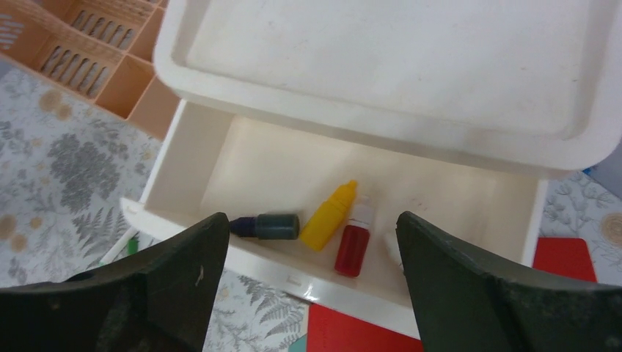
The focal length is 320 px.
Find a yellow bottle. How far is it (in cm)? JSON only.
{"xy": [327, 219], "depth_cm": 23.9}
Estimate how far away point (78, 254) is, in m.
0.466
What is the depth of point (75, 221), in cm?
48.0
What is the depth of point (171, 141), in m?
0.222
